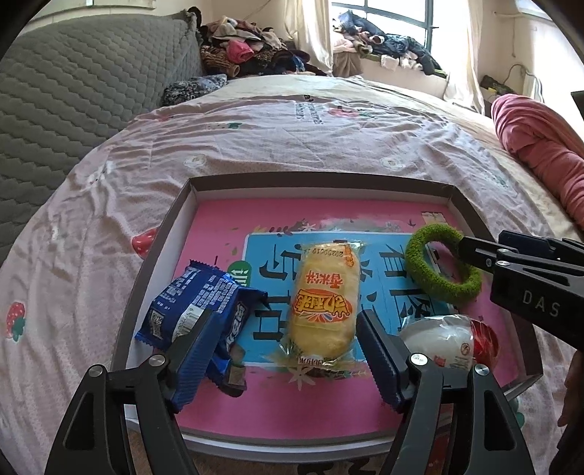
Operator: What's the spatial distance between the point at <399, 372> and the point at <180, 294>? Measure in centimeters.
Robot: 13.2 cm
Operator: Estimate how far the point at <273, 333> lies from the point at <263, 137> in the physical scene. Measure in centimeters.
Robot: 29.7 cm
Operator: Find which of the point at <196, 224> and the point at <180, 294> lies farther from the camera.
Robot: the point at <196, 224>
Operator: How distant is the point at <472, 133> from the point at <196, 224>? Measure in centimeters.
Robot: 84.1 cm
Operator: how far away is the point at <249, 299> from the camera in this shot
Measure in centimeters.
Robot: 15.0 cm
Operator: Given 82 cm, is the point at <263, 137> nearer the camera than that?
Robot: yes
